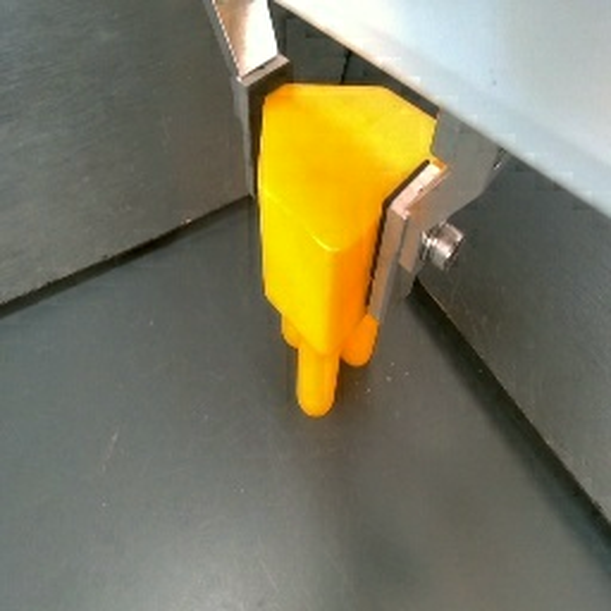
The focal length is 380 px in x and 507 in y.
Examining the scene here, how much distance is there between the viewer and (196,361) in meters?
0.203

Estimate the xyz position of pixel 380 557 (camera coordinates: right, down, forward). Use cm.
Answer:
(3.4, 7.8, 15.5)

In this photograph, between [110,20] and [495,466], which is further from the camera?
[110,20]

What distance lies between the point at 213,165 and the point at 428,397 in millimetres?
171

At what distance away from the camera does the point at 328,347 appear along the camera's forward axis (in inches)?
5.11

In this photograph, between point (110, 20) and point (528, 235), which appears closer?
point (528, 235)

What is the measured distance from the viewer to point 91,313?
21.9 cm

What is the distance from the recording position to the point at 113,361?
203 millimetres

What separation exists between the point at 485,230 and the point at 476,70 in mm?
146

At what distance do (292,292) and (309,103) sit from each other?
55 mm

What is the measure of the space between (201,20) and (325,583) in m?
0.249

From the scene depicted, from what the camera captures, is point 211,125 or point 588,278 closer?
point 588,278

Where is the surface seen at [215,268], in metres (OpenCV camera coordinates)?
(-0.052, -0.019, 0.235)

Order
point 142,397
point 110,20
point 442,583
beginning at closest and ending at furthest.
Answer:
1. point 442,583
2. point 142,397
3. point 110,20

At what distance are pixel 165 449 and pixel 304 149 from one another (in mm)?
124

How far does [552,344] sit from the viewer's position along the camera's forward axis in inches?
6.64

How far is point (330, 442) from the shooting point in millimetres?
180

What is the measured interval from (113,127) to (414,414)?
0.213 meters

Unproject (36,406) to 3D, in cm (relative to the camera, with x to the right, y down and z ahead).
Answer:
(-13.4, 3.8, 19.0)

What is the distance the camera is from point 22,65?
207 millimetres

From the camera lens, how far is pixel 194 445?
7.08 inches

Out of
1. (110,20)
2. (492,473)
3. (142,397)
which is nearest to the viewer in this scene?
(492,473)

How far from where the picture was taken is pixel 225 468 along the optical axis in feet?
0.571
